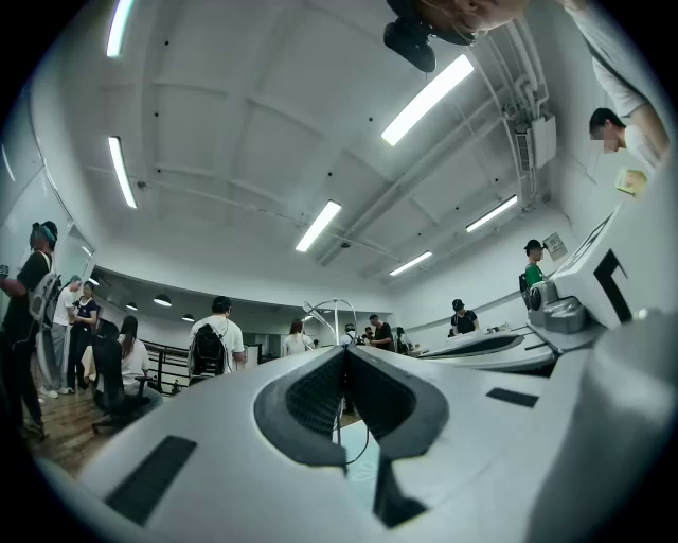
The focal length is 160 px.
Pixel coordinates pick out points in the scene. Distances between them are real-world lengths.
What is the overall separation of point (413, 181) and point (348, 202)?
1289 millimetres

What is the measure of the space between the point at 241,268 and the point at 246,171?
6.401 feet

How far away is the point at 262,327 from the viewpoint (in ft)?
18.805

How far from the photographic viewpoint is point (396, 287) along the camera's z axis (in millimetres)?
5259

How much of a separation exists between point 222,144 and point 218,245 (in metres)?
2.045

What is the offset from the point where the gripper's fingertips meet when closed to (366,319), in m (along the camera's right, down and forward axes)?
(0.783, 1.580, 4.885)

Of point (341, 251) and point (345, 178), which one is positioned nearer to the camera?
point (345, 178)

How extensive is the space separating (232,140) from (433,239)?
15.426 ft

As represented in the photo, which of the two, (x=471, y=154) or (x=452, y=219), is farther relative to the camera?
(x=452, y=219)

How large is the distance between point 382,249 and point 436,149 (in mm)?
2690

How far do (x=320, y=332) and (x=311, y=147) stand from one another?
18.464ft

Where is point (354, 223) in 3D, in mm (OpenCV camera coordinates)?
(287, -1023, 3485)

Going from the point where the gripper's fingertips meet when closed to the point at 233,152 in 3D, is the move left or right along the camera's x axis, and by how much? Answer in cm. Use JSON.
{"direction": "left", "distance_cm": 178.1}

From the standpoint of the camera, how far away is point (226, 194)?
8.483ft

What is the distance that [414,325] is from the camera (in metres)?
4.481

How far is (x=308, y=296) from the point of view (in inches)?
147.96

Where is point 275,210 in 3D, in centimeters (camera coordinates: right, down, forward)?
(-136.6, -122.4, 310.1)

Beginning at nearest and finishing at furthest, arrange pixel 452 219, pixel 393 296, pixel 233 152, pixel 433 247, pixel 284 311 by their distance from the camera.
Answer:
pixel 233 152 < pixel 452 219 < pixel 433 247 < pixel 393 296 < pixel 284 311

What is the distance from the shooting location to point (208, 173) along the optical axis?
84.06 inches

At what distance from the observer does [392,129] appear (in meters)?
1.355

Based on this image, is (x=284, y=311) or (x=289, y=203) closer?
(x=289, y=203)

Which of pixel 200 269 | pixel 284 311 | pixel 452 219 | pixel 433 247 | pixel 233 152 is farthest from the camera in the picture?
pixel 284 311

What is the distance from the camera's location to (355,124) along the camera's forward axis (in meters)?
1.846

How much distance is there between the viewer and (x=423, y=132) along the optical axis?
6.174 feet

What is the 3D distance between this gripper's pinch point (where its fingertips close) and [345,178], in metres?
3.004

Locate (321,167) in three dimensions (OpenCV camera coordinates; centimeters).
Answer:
(-33.4, -171.5, 241.7)

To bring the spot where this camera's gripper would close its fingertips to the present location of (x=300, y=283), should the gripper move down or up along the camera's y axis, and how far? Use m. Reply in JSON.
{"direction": "down", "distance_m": 0.297}
